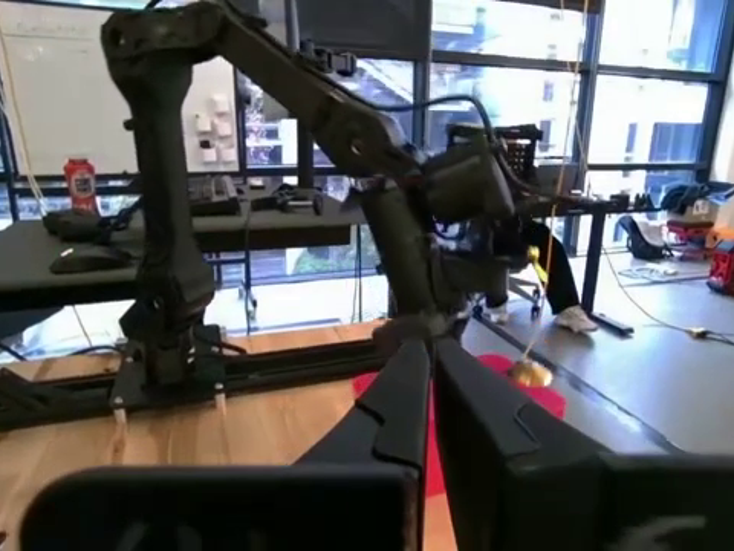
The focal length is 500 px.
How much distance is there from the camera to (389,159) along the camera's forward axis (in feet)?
1.40

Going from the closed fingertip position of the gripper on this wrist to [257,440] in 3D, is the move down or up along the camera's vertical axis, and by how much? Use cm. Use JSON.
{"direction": "down", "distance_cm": 15.4}

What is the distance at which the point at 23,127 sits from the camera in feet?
8.59

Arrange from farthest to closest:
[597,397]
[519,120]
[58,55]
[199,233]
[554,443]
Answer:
[519,120], [58,55], [597,397], [199,233], [554,443]

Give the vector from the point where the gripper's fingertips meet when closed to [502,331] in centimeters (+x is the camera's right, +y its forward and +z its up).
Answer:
(81.0, 287.5, -32.0)

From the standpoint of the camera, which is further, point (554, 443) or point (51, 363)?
point (51, 363)

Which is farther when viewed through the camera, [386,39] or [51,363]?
[386,39]

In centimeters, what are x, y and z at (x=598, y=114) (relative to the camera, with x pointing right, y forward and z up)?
(190.4, 398.5, 132.5)

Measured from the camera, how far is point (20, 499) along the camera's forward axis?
0.44 meters

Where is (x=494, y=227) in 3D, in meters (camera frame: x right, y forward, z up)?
(0.111, 0.426, 0.042)

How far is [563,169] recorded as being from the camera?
2.55 meters

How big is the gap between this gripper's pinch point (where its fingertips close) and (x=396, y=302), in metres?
0.34

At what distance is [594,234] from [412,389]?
3.33 meters

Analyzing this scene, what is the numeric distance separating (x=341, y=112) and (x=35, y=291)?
0.69 meters

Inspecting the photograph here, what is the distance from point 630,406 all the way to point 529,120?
241.5cm

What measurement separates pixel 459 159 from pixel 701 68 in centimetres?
497.4

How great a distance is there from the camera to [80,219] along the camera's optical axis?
1099mm

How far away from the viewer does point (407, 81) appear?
3522 mm

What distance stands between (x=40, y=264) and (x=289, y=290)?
264.2 centimetres

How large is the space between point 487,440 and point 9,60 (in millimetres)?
3257

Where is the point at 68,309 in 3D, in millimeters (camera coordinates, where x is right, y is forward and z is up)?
(-556, 931, -64)

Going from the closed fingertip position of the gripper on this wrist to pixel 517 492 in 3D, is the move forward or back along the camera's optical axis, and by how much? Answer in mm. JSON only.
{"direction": "back", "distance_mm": 54}

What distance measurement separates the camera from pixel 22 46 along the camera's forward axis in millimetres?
2529

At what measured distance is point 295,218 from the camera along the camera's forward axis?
3.260 feet

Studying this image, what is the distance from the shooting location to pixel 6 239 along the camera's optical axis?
1.09m

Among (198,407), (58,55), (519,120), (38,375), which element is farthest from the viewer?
(519,120)

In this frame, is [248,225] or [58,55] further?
[58,55]
